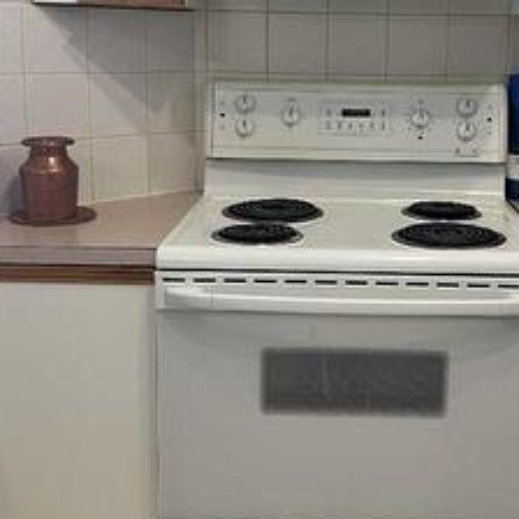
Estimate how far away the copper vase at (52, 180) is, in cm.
167.3
